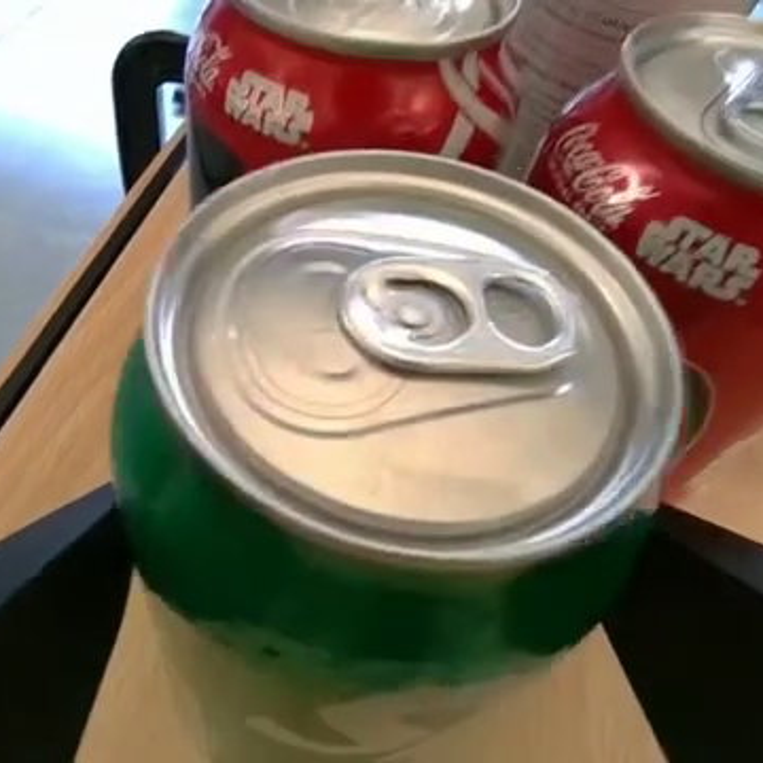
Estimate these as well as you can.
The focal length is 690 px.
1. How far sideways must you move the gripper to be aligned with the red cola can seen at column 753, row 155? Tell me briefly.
I'd say 2.3 in to the right.
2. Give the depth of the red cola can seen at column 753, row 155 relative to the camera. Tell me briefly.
The red cola can seen at column 753, row 155 sits about 3.9 in away.
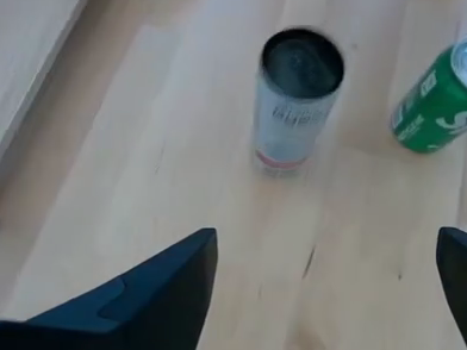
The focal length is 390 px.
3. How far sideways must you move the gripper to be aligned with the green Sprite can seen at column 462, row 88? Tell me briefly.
I'd say 5.0 in to the right.
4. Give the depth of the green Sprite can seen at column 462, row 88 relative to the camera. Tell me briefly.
The green Sprite can seen at column 462, row 88 sits about 11.8 in away.
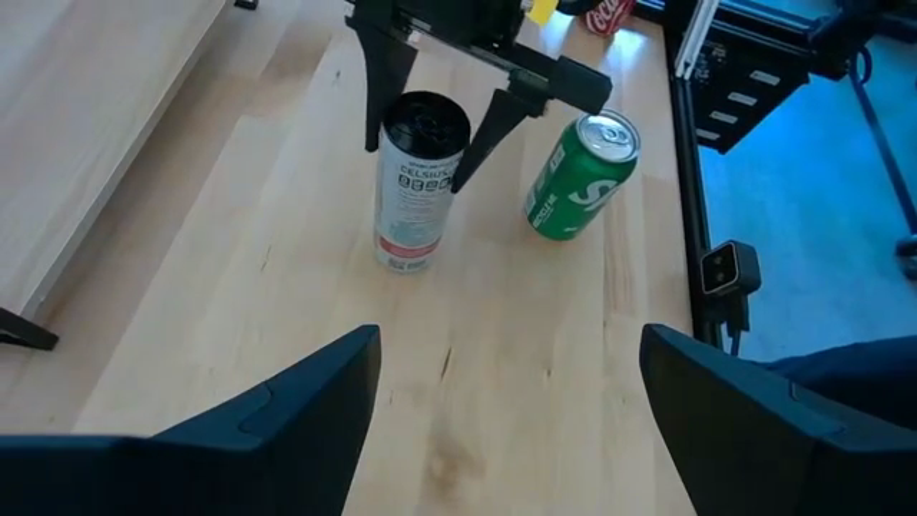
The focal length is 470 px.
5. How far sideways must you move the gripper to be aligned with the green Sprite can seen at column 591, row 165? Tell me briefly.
I'd say 3.5 in to the right.
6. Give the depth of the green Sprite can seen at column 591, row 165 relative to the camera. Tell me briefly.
The green Sprite can seen at column 591, row 165 sits about 14.1 in away.
